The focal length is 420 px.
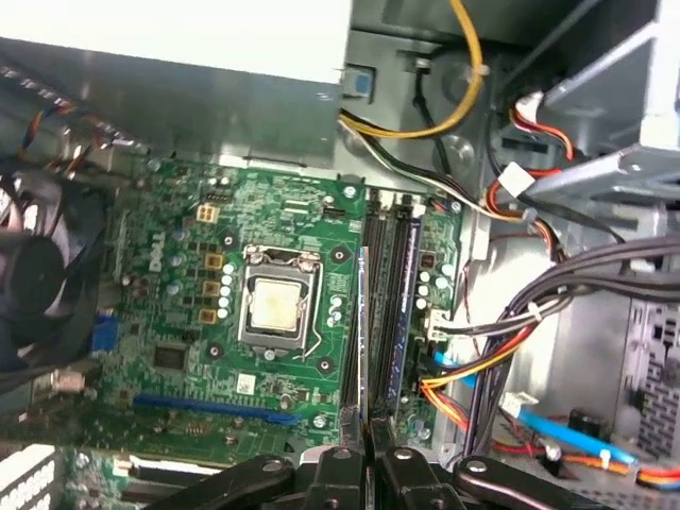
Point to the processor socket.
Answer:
[278,308]

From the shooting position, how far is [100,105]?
0.679 feet

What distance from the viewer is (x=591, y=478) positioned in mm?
219

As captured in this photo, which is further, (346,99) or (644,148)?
(346,99)

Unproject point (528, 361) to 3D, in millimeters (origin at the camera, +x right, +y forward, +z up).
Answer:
(141, 312, -75)

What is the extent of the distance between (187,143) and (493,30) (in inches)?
8.24

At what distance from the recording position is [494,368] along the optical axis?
0.787ft

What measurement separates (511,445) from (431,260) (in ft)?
0.393

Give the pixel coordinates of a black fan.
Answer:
(32,288)

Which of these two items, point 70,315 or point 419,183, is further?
point 419,183

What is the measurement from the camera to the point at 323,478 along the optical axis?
93 millimetres

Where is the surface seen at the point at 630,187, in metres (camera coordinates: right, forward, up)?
(0.136, 0.194, 0.034)

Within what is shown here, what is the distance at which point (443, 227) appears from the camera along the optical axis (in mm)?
288

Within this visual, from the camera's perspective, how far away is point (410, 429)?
0.288 m

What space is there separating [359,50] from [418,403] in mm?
249

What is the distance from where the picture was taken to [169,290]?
0.902 ft

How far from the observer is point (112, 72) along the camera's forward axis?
6.27 inches

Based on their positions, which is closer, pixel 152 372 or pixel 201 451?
pixel 201 451

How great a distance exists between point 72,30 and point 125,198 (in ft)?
0.506
